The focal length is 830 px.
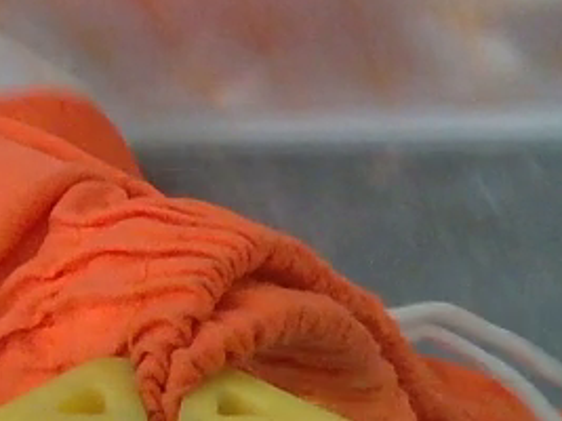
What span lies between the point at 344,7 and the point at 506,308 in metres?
0.215

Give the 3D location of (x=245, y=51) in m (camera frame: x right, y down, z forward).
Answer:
(-0.027, -0.118, 0.606)

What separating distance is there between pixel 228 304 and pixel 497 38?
489 millimetres

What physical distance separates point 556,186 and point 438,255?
0.289 feet

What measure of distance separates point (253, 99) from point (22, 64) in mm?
201

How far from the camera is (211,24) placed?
1.911 feet

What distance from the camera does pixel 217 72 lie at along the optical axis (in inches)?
25.17

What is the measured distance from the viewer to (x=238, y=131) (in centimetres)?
66.9

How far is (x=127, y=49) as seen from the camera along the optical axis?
0.629m

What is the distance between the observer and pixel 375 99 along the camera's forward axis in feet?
2.087

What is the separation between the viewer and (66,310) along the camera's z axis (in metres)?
0.105

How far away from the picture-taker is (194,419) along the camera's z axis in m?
0.079

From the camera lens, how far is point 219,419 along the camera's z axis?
8.0cm

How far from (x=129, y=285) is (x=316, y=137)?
21.64 inches

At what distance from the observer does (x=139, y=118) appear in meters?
0.707

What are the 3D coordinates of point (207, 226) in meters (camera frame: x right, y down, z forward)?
(-0.009, 0.002, 0.105)

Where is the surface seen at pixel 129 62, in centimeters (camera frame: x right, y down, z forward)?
(-12.2, -11.9, 64.7)

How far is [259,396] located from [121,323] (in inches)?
0.81
